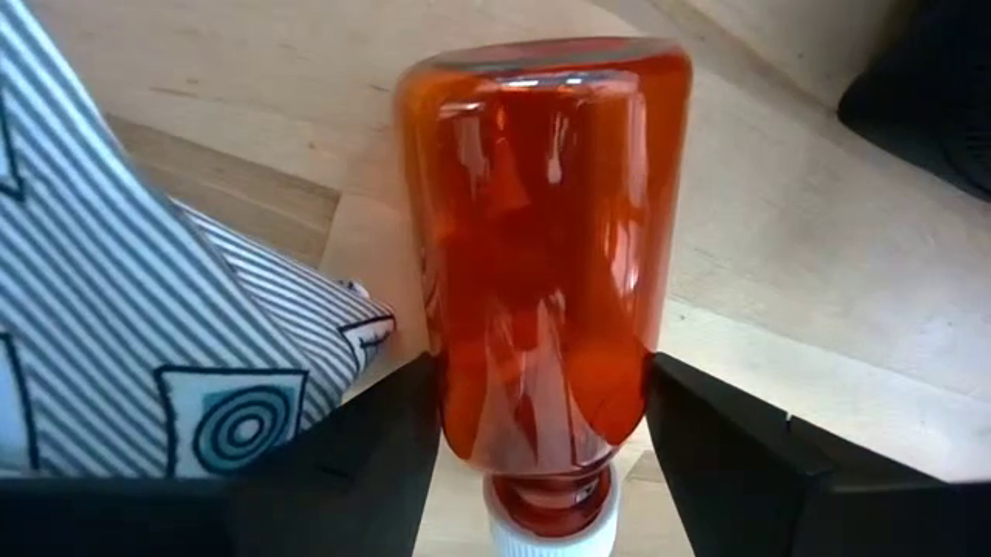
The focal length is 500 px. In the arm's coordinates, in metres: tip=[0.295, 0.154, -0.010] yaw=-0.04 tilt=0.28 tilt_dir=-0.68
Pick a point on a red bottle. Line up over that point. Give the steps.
Red bottle: at (542, 123)
Spot straight below the gripper: (546, 370)
Offset right in the image ~ -0.007 m
Offset up in the image ~ 0.056 m
Image right, in the arm's axes = (cos(yaw), sin(yaw)) = (cos(-0.04), sin(-0.04)) = (0.999, -0.040)
Image up, in the arm's axes = (-sin(yaw), cos(yaw)) = (0.040, 0.999)
Move = offset right * image right + offset up * image up = -0.007 * (0.999, -0.040) + 0.056 * (0.040, 0.999) = (-0.005, 0.056) m
Target = tip + move = (0.295, 0.154) + (-0.005, 0.056) = (0.290, 0.210) m
Length of the move = sqrt((-0.005)**2 + 0.056**2) = 0.056 m
Lined up already (within 0.02 m)? 0.056 >= 0.02, so no
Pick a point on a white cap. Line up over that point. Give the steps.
White cap: at (600, 533)
Spot straight below the gripper: (546, 370)
Offset right in the image ~ 0.004 m
Offset up in the image ~ -0.019 m
Image right, in the arm's axes = (cos(yaw), sin(yaw)) = (cos(-0.04), sin(-0.04)) = (0.999, -0.040)
Image up, in the arm's axes = (-sin(yaw), cos(yaw)) = (0.040, 0.999)
Move = offset right * image right + offset up * image up = 0.004 * (0.999, -0.040) + (-0.019) * (0.040, 0.999) = (0.003, -0.019) m
Target = tip + move = (0.295, 0.154) + (0.003, -0.019) = (0.298, 0.135) m
Length of the move = sqrt(0.003**2 + (-0.019)**2) = 0.019 m
Lined up already (within 0.02 m)? 0.019 < 0.02, so yes
